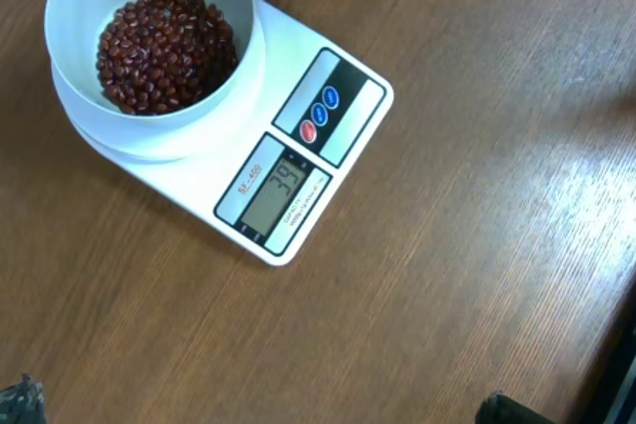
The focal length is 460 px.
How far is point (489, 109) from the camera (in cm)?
33.8
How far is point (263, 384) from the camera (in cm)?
31.9
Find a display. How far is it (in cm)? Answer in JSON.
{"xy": [283, 184], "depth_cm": 31.6}
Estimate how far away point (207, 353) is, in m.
0.322
